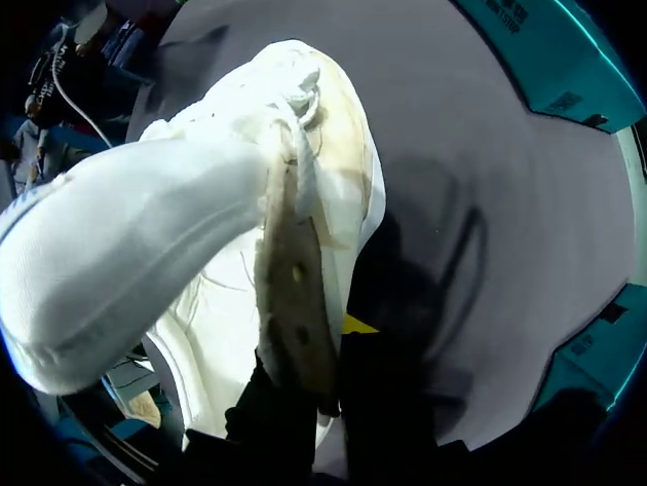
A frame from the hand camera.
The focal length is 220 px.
From the viewpoint of this photo, the spot at 461,269 is 155 mm away.
From the lens, the spot at 445,150 is about 152 mm away.
Measured from the camera, the spot at 164,100 is 227 mm away.
